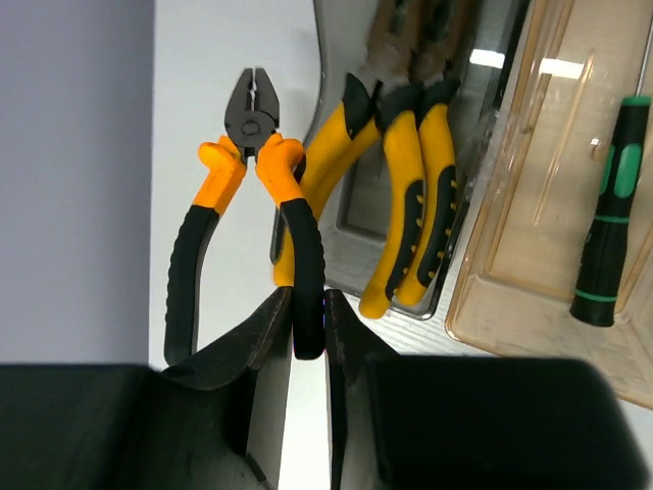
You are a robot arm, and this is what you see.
### If the pliers at (252, 109) were spun around to face directly toward the green-banded screwdriver at (606, 242), which side of the picture would it be facing, right or left?
right

### With left and right reversed by mistake, which of the pliers at (252, 109) or the green-banded screwdriver at (606, 242) would be picked as 'the one on the left'?
the green-banded screwdriver

